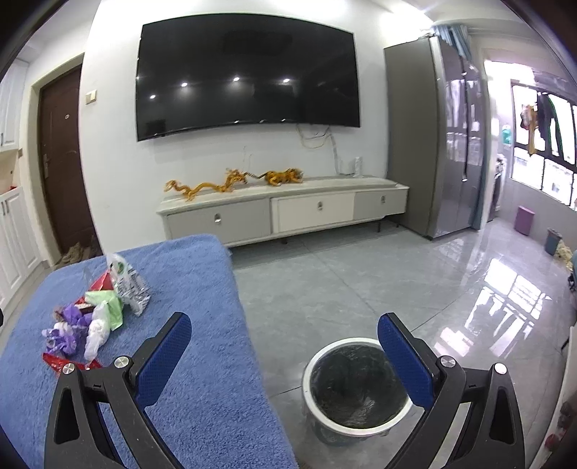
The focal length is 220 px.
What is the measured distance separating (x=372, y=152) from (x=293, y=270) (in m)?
1.290

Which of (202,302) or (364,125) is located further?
(364,125)

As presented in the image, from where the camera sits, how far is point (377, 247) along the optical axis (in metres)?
1.484

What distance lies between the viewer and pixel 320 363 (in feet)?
1.501

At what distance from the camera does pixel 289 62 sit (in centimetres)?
107.4

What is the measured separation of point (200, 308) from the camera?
306 mm

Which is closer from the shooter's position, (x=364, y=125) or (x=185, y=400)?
(x=185, y=400)

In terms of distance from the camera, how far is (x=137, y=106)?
87.8cm

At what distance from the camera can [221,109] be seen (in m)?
1.101

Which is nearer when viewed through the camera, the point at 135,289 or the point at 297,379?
the point at 135,289

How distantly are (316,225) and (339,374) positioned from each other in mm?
1069

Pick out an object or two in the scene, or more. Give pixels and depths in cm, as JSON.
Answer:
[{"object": "lined bin", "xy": [355, 388], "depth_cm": 50.7}]

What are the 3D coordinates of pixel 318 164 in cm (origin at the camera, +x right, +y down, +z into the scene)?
(25.4, -65.6, 157.7)

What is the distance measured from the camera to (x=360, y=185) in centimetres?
146.2

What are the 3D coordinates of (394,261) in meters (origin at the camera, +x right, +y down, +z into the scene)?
(0.707, 0.064, 1.315)

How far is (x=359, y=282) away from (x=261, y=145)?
3.489ft

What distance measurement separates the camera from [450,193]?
1407mm

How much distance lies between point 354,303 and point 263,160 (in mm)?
1075
